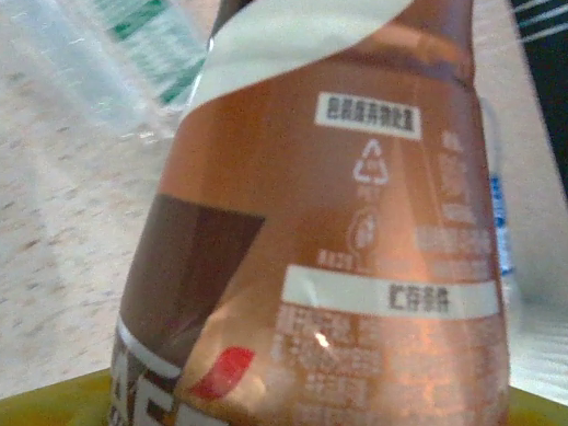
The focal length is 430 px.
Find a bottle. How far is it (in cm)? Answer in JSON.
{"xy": [311, 341], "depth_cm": 4.7}
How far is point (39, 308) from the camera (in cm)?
17.9
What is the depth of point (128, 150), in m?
0.205
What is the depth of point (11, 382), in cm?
17.1
